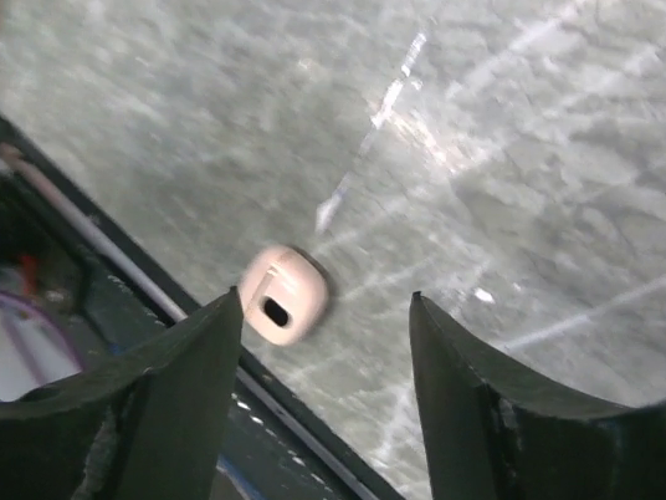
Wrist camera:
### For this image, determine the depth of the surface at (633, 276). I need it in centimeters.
About 18.5cm.

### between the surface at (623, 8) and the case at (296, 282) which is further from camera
The case at (296, 282).

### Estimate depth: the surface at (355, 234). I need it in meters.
About 0.245m.

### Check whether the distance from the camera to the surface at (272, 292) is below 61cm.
Yes.

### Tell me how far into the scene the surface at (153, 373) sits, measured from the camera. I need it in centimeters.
About 8.7cm.

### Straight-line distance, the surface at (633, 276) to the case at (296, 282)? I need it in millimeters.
About 149mm.

